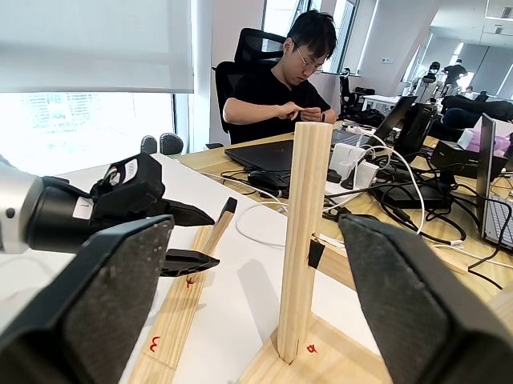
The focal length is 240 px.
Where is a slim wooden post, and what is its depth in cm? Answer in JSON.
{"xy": [313, 139], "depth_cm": 18.2}
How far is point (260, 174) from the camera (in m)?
0.600
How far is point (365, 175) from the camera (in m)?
0.598
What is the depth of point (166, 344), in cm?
25.1
